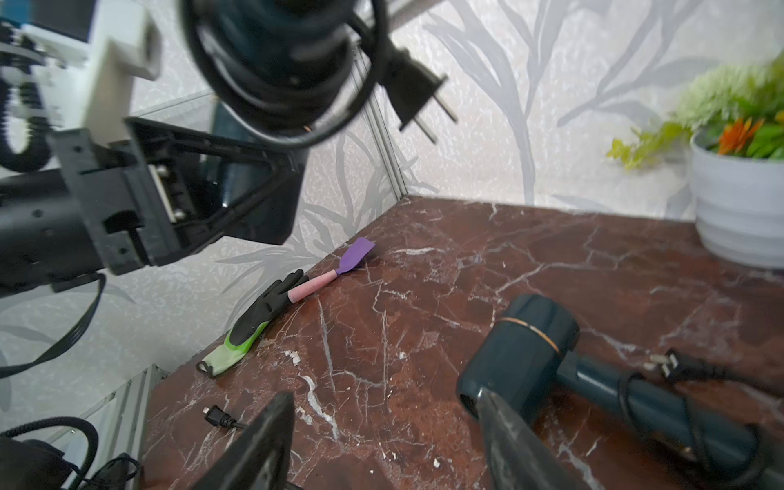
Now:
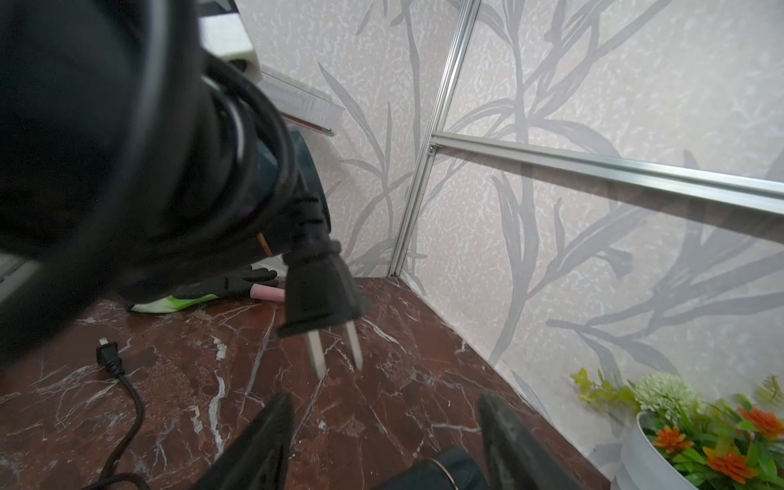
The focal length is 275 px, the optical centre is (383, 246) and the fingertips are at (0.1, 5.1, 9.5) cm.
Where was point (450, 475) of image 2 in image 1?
[521, 321]
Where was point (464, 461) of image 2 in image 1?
[528, 302]
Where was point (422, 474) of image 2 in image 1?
[498, 335]
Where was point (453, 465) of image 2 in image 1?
[520, 311]
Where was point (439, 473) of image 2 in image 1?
[511, 325]
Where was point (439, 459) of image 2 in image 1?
[508, 314]
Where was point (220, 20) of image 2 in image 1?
out of view
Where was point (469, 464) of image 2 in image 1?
[535, 301]
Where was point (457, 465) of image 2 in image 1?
[523, 309]
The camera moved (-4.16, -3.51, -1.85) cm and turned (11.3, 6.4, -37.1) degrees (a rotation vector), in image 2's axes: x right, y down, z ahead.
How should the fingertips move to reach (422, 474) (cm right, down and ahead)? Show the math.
In image 1: (498, 335)
Lens distortion: small, but non-square pixels can throw off triangulation
Estimated depth ≈ 26.3 cm
Right of the camera ≈ 3.8 cm
Down from the camera ≈ 20.3 cm
Offset = (right, down, depth) - fingertips = (3.8, 20.3, 26.3) - (0.1, 5.1, 9.5) = (3.7, 15.2, 16.8) cm
Between the fingers? no
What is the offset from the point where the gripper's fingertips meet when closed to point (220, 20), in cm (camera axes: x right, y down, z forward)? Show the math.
In image 1: out of view, so can't triangulate
Estimated depth ≈ 14.7 cm
Right of the camera ≈ -8.7 cm
Down from the camera ≈ -11.3 cm
Offset = (right, down, depth) - fingertips = (-8.7, -11.3, 14.7) - (0.1, 5.1, 9.5) = (-8.8, -16.4, 5.2) cm
Between the fingers? no
